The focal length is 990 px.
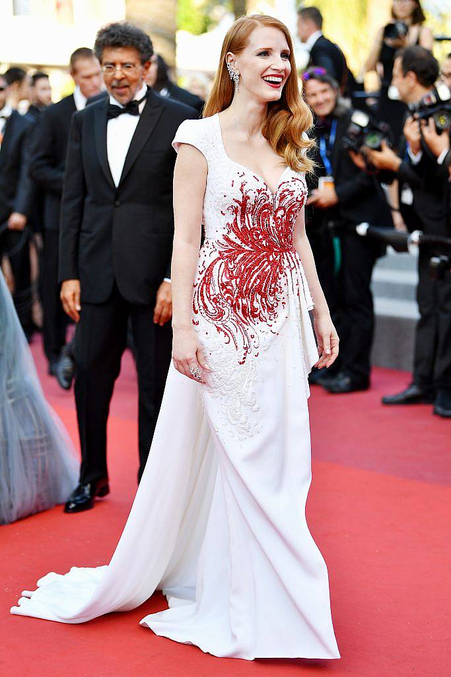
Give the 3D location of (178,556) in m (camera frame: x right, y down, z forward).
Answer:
(-0.16, 0.75, 3.41)

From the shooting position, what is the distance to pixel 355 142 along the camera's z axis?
21.2 feet

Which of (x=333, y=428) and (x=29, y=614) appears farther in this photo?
(x=333, y=428)

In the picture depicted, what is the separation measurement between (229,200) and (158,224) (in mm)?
1230

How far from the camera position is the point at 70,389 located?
7.21m

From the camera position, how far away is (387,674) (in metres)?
2.90

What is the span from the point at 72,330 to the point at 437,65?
14.4 ft

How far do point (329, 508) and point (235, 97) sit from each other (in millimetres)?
2123

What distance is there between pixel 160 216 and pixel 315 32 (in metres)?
5.04

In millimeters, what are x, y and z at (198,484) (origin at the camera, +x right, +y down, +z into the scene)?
(-92, 496, 3354)

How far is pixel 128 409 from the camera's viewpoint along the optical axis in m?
6.43

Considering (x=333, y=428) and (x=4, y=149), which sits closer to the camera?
(x=333, y=428)

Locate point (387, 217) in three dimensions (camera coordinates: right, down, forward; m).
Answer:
(1.12, -0.84, 6.86)

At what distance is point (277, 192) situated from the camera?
2.95m

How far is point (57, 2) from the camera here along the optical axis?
66.8 ft

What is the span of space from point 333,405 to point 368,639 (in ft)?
11.4

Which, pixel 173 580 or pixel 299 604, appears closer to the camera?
pixel 299 604

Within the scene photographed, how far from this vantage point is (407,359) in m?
7.52

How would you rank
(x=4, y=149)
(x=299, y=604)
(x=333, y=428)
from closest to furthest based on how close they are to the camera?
(x=299, y=604) < (x=333, y=428) < (x=4, y=149)

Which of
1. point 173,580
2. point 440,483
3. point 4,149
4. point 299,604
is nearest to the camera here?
point 299,604

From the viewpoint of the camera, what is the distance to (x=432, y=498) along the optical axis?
459 centimetres

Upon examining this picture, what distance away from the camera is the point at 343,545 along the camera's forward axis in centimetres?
396

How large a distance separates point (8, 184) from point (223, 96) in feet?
16.5
